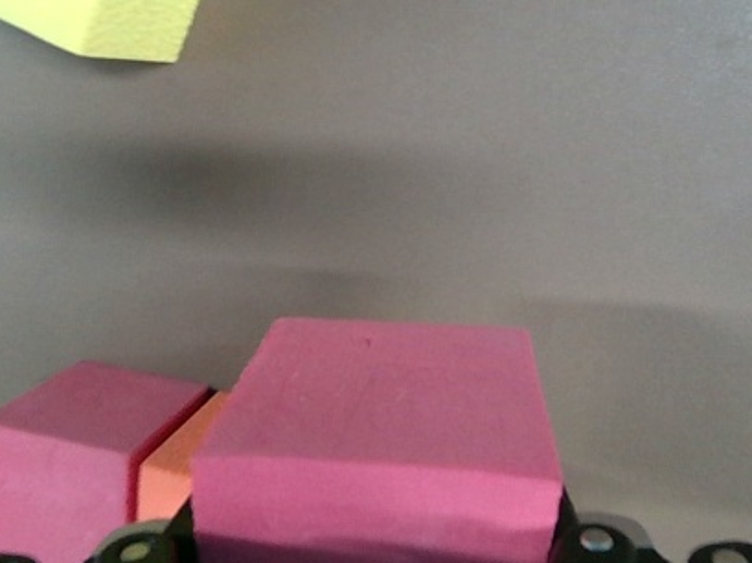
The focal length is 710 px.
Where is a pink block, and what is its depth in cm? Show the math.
Pixel: (377, 473)
Endpoints: (193, 482), (561, 482)
Size in pixels = 561 - 193 = 368 px
True size ≈ 5.7 cm
Depth = focal length × true size / size in pixels = 710 × 5.7 / 368 = 11.0 cm
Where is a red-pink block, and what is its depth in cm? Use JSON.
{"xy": [63, 449], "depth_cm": 24.1}
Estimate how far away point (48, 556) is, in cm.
25.1
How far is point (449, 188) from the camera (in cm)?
26.5
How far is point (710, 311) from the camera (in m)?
0.257
